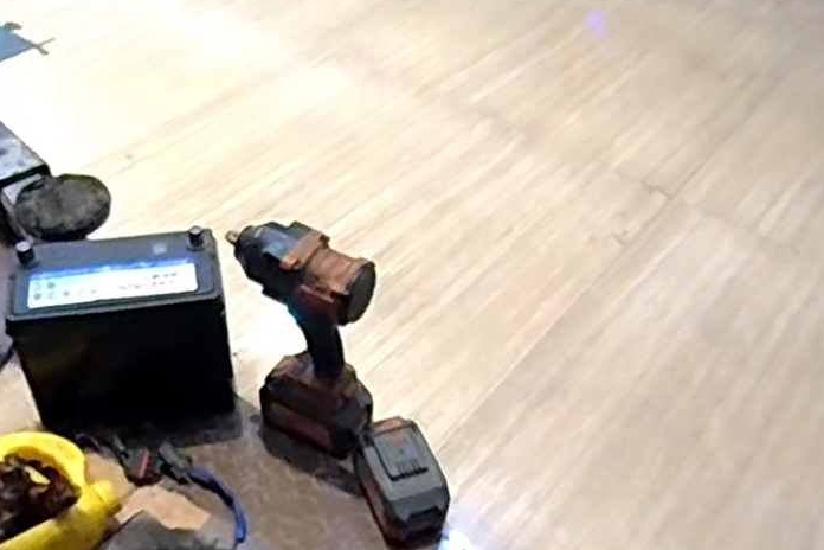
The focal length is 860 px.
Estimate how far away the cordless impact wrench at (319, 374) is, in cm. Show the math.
Edge pixels: (294, 222), (341, 457)
True span across the view ≈ 27.5 cm
Span in pixels = √((341 - 294)² + (457 - 222)²) = 240 px
Depth = focal length · true span / span in pixels = 860 · 27.5 / 240 = 98.5 cm
